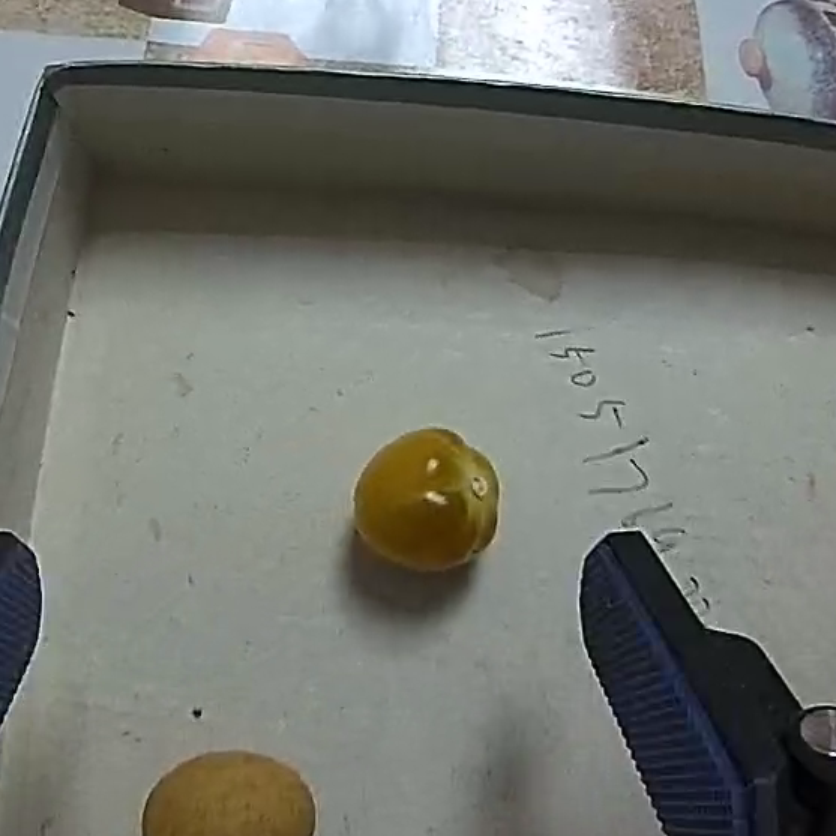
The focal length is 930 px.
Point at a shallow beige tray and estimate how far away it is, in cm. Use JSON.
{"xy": [542, 134], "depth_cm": 15.8}
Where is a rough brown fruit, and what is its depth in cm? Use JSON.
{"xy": [227, 820], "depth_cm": 12.1}
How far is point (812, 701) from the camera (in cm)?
14.0
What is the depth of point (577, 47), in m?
0.195
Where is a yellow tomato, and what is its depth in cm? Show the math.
Pixel: (425, 497)
Edges: (420, 574), (432, 428)
Apparent size = sqrt((432 - 420)^2 + (574 - 428)^2) = 146 px
Physical size: about 2.3 cm
Depth = focal length * physical size / apparent size = 930 * 2.3 / 146 = 14.7 cm
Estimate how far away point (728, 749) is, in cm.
7.2
